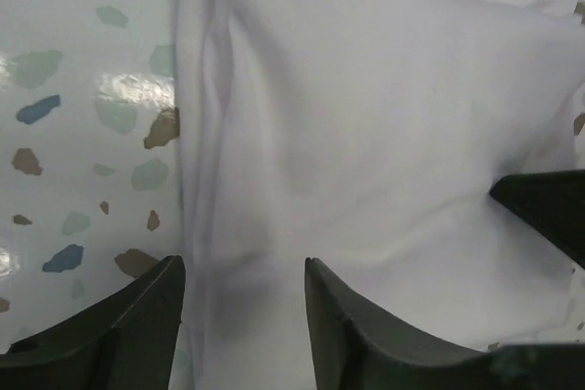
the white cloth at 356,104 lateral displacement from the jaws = 5.0 cm to the right.
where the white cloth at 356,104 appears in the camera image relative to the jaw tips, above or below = Above.
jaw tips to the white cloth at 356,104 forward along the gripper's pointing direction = 6.9 cm.
